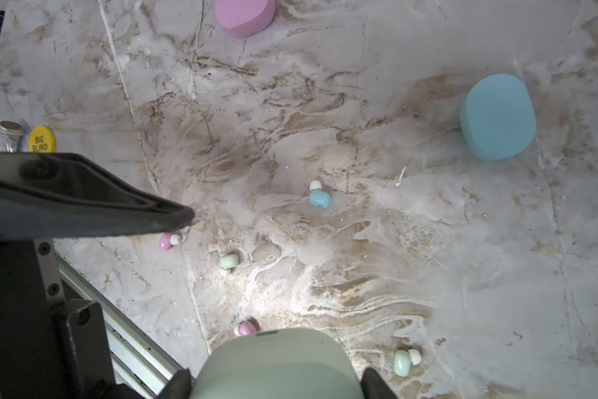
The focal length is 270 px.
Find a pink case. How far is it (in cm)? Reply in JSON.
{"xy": [245, 10], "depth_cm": 26.3}
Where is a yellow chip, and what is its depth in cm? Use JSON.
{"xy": [40, 138], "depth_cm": 39.8}
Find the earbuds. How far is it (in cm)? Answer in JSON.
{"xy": [227, 262], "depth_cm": 30.7}
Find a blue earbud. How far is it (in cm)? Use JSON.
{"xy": [318, 195], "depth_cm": 26.2}
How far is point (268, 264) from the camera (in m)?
0.296
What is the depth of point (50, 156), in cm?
10.3
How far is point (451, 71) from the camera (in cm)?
23.2
